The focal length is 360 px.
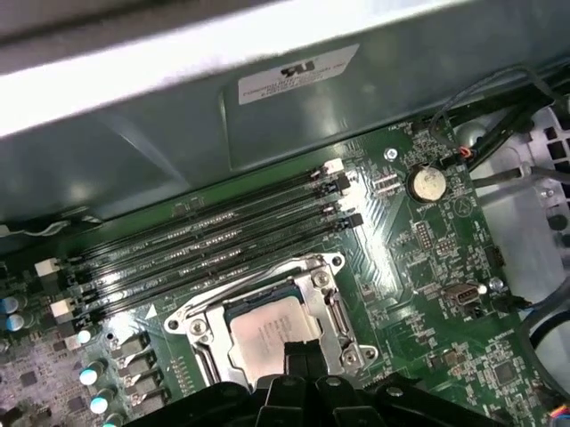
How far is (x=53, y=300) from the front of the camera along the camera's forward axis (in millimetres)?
164

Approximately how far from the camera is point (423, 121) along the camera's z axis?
0.208 metres

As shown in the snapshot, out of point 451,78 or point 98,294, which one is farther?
point 98,294

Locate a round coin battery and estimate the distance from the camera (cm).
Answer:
(427, 184), 20.1 cm

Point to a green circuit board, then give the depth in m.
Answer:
(419, 258), 0.205 m

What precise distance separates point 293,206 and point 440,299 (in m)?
0.103

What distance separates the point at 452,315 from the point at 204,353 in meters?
0.143

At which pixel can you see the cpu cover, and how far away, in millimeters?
(329, 307), 190 millimeters

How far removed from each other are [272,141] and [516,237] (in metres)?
0.182

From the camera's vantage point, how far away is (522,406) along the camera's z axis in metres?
0.210

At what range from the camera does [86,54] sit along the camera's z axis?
43 millimetres

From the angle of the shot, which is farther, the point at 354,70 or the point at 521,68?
the point at 521,68

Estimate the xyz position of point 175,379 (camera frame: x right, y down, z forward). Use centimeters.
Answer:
(-5.7, 8.5, 18.4)

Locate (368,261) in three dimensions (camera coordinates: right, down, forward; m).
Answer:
(0.048, 0.025, 0.201)

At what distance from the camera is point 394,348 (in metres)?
0.201

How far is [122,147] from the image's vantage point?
9.7cm

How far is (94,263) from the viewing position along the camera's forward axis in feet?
0.588

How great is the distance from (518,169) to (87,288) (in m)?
0.269

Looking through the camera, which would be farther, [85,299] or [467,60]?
[85,299]

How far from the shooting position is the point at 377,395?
0.338 ft
